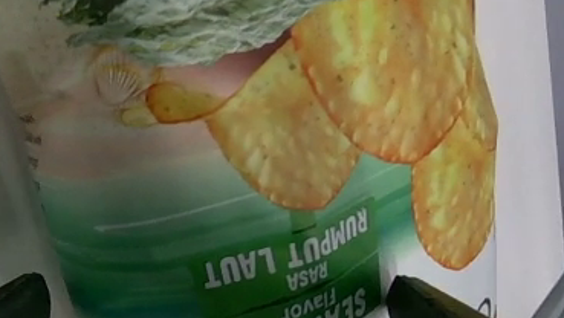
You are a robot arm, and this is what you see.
lateral gap from the gripper to the bag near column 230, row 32 (cm; count right as positive): 0.2
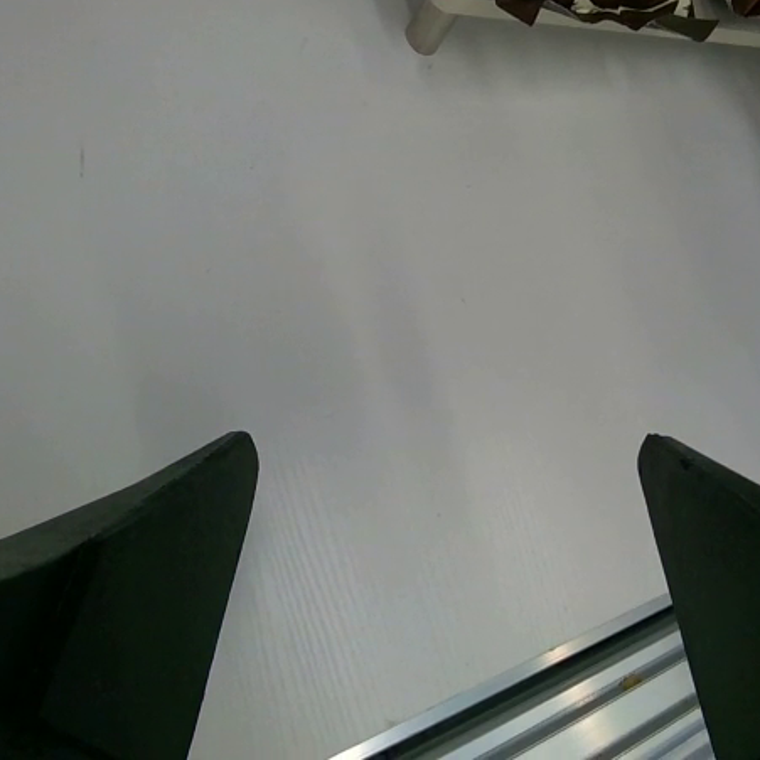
lateral gap from the gripper to the metal leg near column 430, row 26 (cm; positive means right): -2.0
